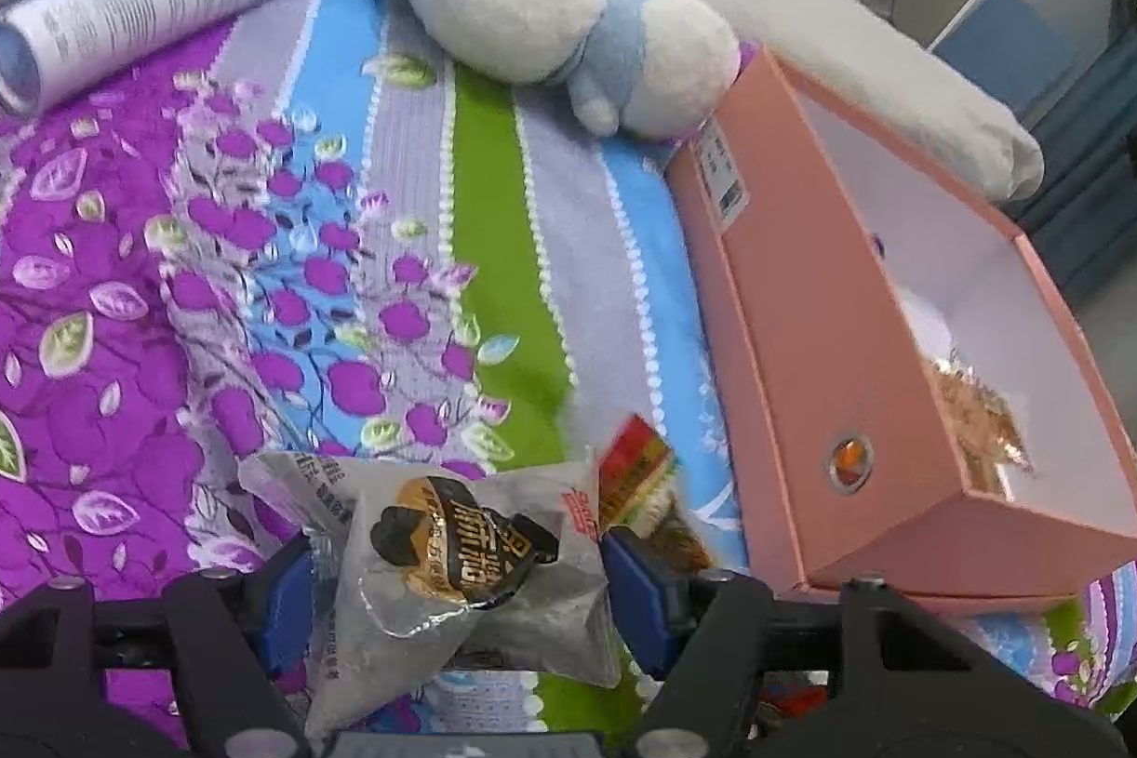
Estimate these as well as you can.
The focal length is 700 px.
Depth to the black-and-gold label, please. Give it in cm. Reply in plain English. Approximately 13.5 cm.
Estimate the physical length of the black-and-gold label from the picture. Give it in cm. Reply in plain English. Approximately 3.2 cm.
